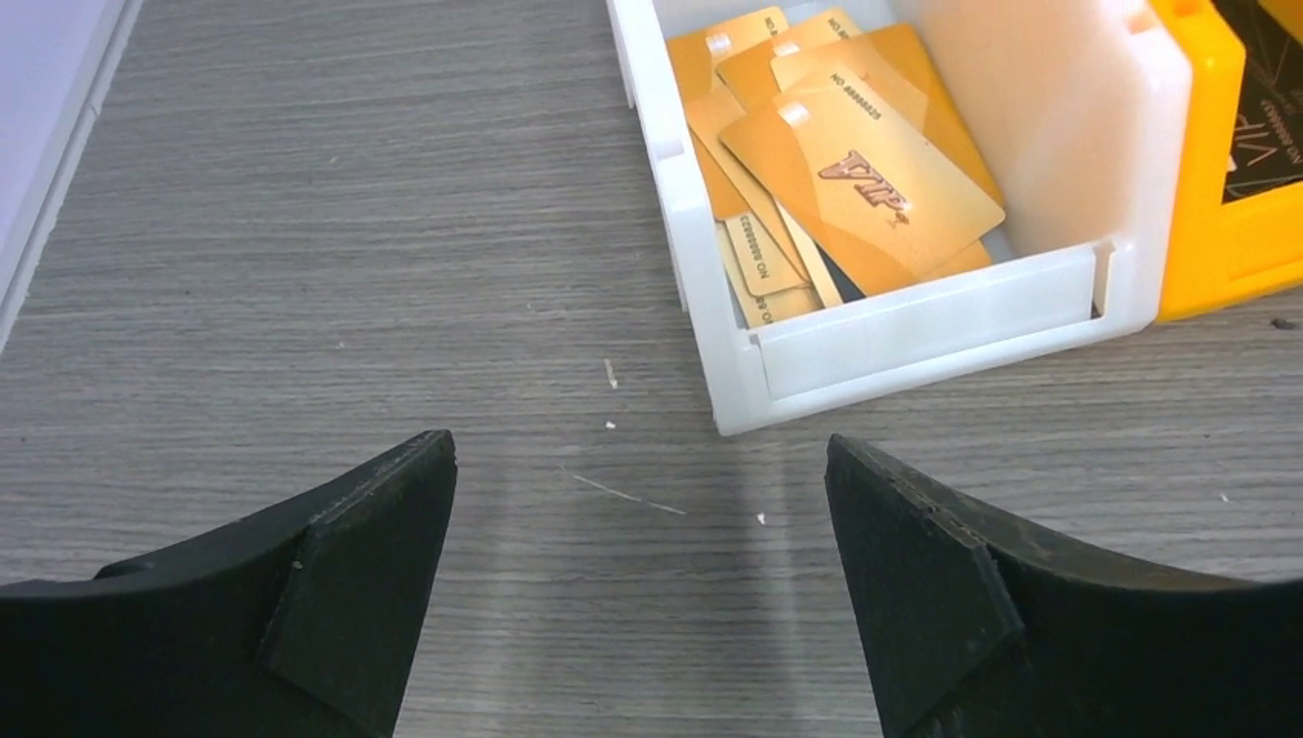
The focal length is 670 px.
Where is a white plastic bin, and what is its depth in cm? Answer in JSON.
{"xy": [1065, 69], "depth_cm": 16.9}
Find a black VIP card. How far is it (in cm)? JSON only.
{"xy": [1263, 165], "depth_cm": 20.5}
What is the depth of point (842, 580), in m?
0.189
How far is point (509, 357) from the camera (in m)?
0.229
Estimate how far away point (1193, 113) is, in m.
0.148
